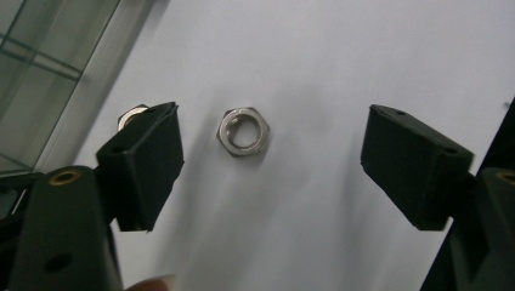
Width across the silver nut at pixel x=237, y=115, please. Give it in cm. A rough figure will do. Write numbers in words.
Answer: two centimetres
